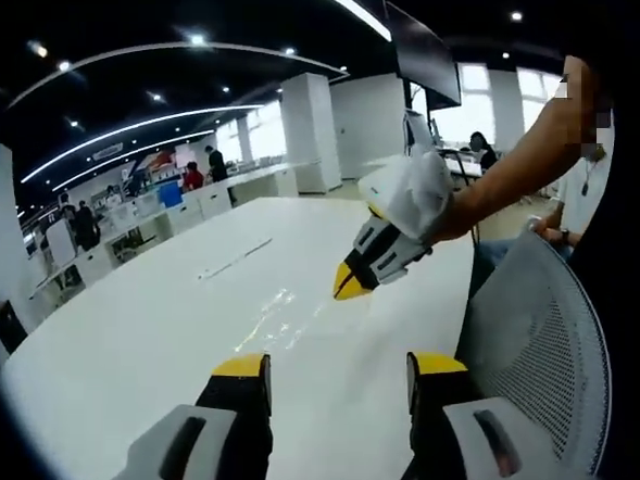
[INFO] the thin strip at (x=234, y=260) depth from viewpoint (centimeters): 65
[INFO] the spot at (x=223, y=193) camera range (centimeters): 244
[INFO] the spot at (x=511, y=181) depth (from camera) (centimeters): 18
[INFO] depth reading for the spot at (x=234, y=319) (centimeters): 41
